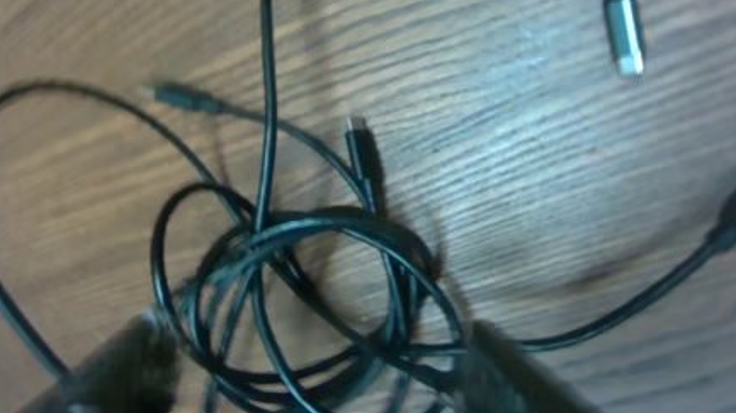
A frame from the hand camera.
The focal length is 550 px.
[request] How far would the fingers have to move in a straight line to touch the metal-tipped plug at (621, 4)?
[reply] That's about 0.176 meters.
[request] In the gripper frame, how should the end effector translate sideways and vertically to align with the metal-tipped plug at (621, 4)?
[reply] It's 0.108 meters right and 0.034 meters up in the gripper's frame.
